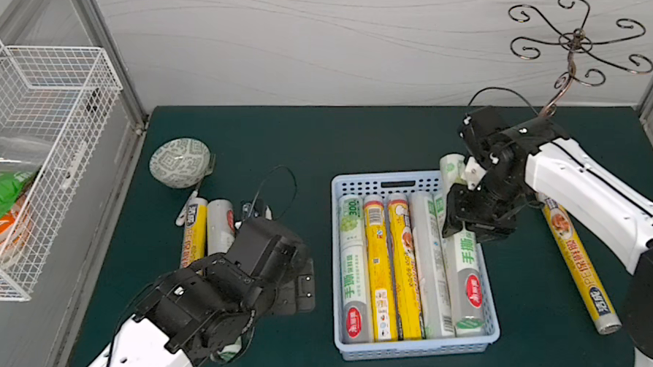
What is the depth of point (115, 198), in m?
1.137
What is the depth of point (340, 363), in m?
0.868
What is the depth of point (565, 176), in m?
0.605
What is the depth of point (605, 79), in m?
0.823
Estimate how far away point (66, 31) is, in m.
0.991
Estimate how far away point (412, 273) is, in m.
0.935
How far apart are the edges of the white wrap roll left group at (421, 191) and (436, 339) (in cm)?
28.3
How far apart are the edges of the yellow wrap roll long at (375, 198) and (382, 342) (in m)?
0.276
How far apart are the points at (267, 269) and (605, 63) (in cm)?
63.7
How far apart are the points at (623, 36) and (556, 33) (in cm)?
10.9
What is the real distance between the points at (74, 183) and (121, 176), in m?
0.491
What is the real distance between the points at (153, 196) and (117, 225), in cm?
8.3
